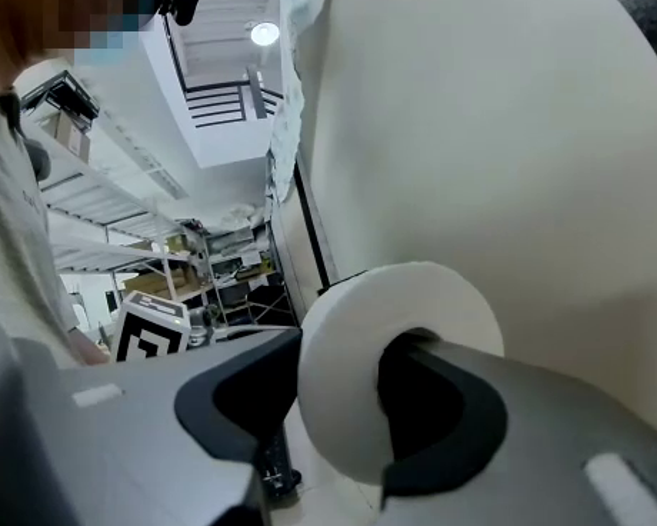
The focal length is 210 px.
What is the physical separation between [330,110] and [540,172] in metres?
0.341

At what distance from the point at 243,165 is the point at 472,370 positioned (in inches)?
118.89

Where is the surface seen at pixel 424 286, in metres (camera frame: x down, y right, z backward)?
(0.010, 0.038, -0.082)

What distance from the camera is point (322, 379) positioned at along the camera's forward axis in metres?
0.079

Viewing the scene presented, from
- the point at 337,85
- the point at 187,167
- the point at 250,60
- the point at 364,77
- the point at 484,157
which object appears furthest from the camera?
the point at 250,60

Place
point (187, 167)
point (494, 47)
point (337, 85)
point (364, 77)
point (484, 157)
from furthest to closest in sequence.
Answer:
point (187, 167) → point (337, 85) → point (364, 77) → point (484, 157) → point (494, 47)

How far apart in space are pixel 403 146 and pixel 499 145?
0.094 meters

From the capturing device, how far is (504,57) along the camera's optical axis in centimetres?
5.1

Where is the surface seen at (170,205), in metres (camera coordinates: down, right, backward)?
(-0.921, -2.807, -3.283)

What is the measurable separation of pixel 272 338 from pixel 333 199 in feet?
1.522

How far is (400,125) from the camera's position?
0.152 metres

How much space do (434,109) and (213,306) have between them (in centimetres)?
347.9

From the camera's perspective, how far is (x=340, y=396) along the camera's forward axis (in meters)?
0.080

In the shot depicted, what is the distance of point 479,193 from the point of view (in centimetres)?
10.5

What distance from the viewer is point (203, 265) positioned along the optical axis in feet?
10.344

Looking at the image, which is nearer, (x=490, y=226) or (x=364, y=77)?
(x=490, y=226)

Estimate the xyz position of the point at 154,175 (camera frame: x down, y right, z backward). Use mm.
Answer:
(-1135, -2488, -2452)

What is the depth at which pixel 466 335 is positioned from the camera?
0.085 m

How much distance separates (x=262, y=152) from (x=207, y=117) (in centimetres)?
109.7

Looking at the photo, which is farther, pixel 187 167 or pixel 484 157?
pixel 187 167

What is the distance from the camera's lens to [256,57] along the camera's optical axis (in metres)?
2.831

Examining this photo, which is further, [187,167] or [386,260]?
[187,167]

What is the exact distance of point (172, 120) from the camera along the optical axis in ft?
4.602
